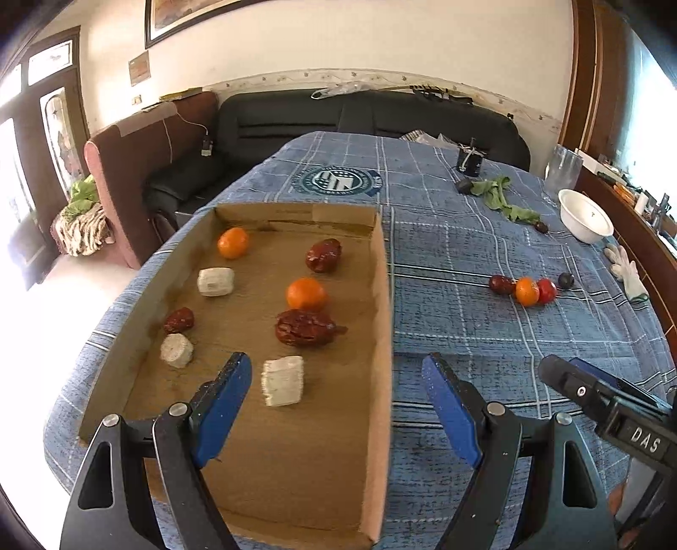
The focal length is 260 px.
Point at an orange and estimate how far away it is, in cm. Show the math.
Location: (306, 295)
Endpoints: (286, 291), (327, 296)
Apparent span = √((327 − 286)² + (296 − 291)²) = 41 px
Physical span ≈ 3.3 cm
Depth = focal length × physical span / apparent span = 260 × 3.3 / 41 = 20.9 cm
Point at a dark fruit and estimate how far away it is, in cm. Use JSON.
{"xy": [502, 285], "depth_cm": 24.0}
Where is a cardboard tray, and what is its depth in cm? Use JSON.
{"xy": [297, 476], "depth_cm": 12.8}
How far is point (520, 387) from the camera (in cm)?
17.2
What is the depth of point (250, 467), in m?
0.13
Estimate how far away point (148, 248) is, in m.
1.26
